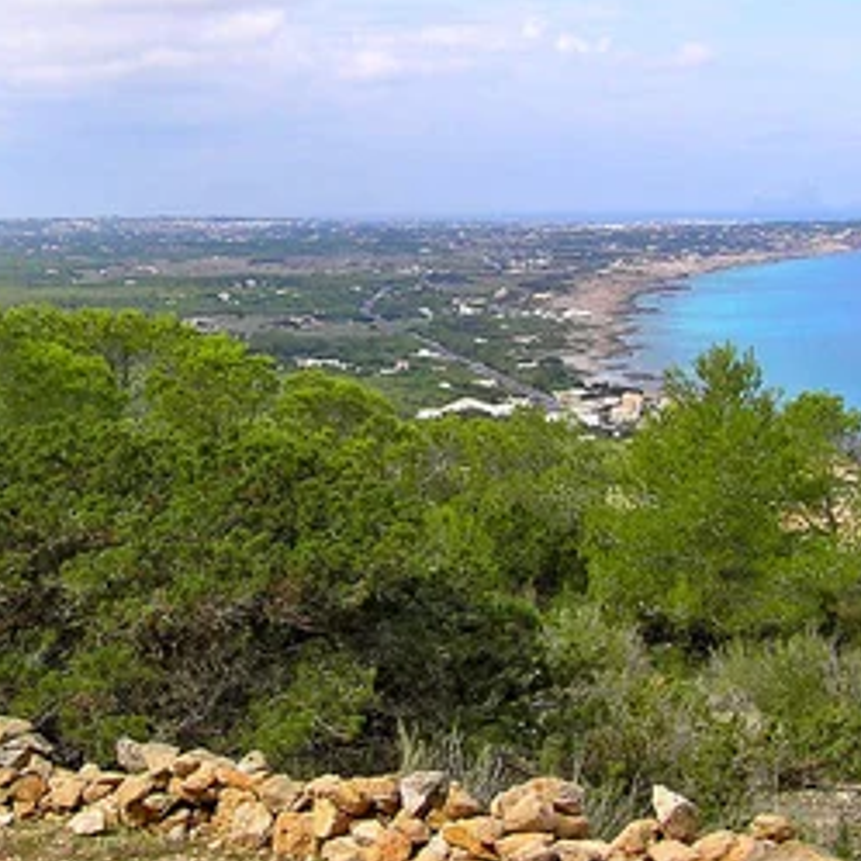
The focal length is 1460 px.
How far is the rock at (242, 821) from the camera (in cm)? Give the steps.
Edge pixels: (217, 823), (273, 823)
Real span ≈ 20.9 cm
Apparent span = 273 - 217 = 56 px
Depth = focal length * real span / apparent span = 1460 * 20.9 / 56 = 544.9 cm
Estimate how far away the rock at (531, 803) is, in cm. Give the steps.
Edge pixels: (489, 806), (584, 806)
Real span ≈ 32.4 cm
Apparent span = 584 - 489 = 95 px
Depth = focal length * real span / apparent span = 1460 * 32.4 / 95 = 497.9 cm
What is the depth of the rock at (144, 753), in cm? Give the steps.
Edge pixels: (115, 748), (179, 757)
Real span ≈ 27.1 cm
Apparent span = sqrt((179 - 115)^2 + (757 - 748)^2) = 65 px
Depth = focal length * real span / apparent span = 1460 * 27.1 / 65 = 608.7 cm
